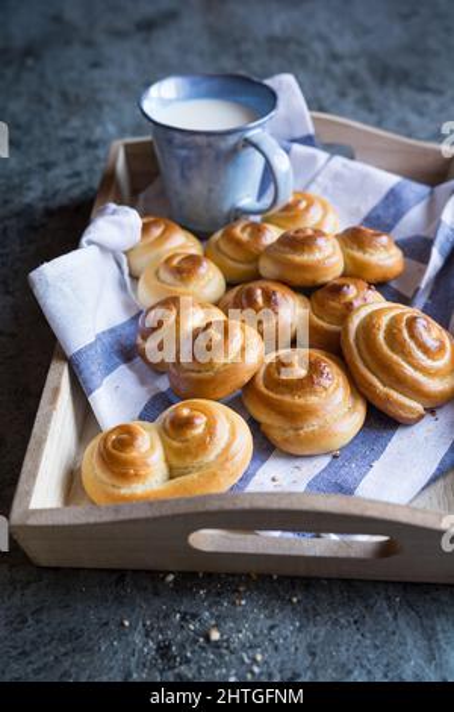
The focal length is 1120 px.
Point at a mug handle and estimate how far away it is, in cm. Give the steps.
Location: (276, 173)
Opposite edges: (267, 211), (271, 137)
Size in pixels = √((271 − 267)² + (211 − 137)²) = 74 px
Real size ≈ 5.1 cm
Distance from the camera = focal length × real size / size in pixels = 1120 × 5.1 / 74 = 77.2 cm
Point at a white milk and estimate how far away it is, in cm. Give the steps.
Location: (205, 114)
Opposite edges: (153, 114), (256, 114)
Size in pixels = 256 − 153 = 103 px
Real size ≈ 7.4 cm
Distance from the camera = focal length × real size / size in pixels = 1120 × 7.4 / 103 = 80.5 cm
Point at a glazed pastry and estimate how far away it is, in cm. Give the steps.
Location: (168, 455)
Opposite edges: (82, 476), (250, 435)
Size in pixels = √((250 − 82)² + (476 − 435)²) = 173 px
Real size ≈ 10.0 cm
Distance from the camera = focal length × real size / size in pixels = 1120 × 10.0 / 173 = 64.7 cm
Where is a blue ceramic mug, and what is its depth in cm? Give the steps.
Location: (215, 152)
Opposite edges: (188, 76), (241, 214)
Size in pixels = √((241 − 188)² + (214 − 76)²) = 148 px
Real size ≈ 10.4 cm
Distance from the camera = focal length × real size / size in pixels = 1120 × 10.4 / 148 = 78.7 cm
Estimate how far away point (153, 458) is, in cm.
64.5
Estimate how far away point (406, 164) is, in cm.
86.1
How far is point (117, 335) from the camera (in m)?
0.738
